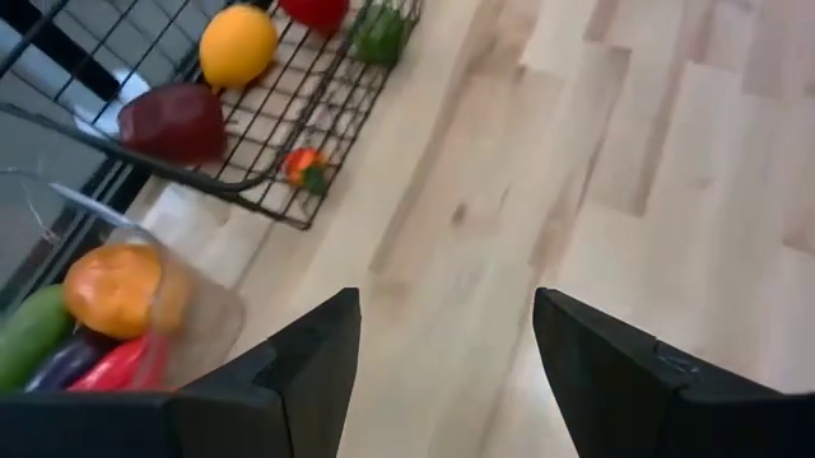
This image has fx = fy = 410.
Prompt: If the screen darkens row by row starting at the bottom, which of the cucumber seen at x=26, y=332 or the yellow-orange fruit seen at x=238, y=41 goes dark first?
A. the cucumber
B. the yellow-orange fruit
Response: A.

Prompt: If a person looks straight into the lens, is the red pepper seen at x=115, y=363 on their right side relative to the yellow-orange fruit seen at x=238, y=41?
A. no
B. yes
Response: B.

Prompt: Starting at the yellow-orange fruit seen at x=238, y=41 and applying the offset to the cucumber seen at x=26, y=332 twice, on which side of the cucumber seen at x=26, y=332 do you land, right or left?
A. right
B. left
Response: B.

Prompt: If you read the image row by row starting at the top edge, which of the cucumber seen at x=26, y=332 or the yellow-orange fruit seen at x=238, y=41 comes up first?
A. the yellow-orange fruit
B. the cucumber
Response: A.

